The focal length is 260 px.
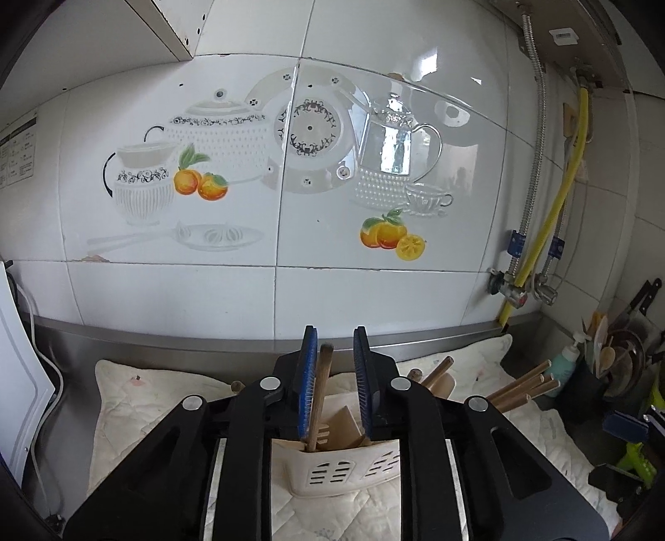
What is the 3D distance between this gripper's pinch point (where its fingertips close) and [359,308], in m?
0.23

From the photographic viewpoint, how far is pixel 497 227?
0.37m

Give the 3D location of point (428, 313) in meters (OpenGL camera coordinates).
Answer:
(0.153, -0.073, -0.399)

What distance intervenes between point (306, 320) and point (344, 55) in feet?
1.13

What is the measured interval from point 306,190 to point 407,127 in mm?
149

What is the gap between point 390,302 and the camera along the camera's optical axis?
0.37 m

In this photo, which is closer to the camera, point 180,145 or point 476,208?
point 180,145

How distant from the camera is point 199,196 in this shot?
248 millimetres

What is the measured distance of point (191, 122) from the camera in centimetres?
21.3

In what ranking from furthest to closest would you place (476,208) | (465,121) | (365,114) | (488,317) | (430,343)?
(488,317) → (430,343) → (476,208) → (465,121) → (365,114)

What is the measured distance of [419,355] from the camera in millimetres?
395

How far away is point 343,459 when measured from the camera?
17.9 centimetres

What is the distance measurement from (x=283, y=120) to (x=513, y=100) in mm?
387

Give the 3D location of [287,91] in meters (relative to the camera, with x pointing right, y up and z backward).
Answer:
(-0.052, 0.192, -0.227)

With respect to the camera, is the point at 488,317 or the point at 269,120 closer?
the point at 269,120

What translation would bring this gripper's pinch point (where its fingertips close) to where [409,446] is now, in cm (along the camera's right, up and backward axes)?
(2.0, -1.2, 7.7)

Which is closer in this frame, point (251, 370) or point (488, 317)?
point (251, 370)

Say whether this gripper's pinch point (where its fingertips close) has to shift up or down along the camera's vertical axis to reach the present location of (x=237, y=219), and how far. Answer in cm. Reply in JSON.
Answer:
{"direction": "up", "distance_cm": 9.0}

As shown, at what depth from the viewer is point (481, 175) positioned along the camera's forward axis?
325 mm

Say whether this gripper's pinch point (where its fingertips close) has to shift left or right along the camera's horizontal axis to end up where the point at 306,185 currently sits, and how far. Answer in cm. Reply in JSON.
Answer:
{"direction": "left", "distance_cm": 3.2}

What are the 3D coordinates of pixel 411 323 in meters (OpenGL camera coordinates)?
(0.123, -0.088, -0.397)

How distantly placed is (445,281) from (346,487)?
0.33m

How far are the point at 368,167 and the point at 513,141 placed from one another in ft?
0.92

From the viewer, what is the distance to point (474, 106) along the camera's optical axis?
0.916ft

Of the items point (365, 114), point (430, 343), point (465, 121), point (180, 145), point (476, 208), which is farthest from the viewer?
point (430, 343)

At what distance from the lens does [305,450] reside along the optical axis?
17.1cm

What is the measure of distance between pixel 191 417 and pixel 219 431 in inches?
0.40
